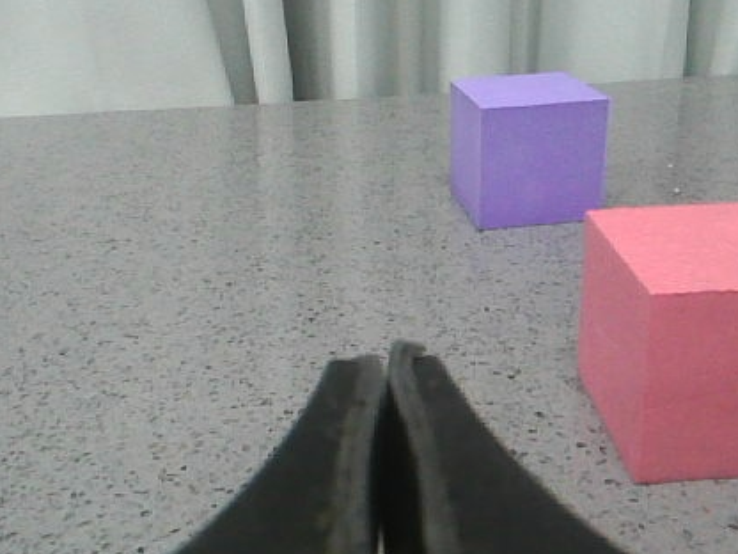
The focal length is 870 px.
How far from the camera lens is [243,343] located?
1.059 feet

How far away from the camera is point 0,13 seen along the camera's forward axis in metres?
0.599

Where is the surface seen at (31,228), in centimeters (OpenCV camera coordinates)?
(-16.7, -2.4, 43.3)

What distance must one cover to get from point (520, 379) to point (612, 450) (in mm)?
44

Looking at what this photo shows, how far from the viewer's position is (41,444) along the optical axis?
0.272 metres

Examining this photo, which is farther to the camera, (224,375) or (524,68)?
(524,68)

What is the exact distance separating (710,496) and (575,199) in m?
0.194

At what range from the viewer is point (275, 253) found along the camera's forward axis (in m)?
0.394

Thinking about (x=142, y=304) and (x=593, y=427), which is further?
(x=142, y=304)

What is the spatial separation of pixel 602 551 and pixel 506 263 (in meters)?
0.306

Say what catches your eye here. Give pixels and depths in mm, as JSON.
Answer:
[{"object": "pink-red cube", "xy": [721, 338], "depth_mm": 227}]

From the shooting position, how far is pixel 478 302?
344 millimetres

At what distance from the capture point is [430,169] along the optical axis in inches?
19.35

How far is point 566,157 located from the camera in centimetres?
39.9

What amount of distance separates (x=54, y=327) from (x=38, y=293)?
3.3cm

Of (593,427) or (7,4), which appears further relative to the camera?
(7,4)

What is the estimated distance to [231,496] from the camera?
246 millimetres

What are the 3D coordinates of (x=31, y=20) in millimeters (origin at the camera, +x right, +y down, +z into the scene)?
(-236, -179, 603)
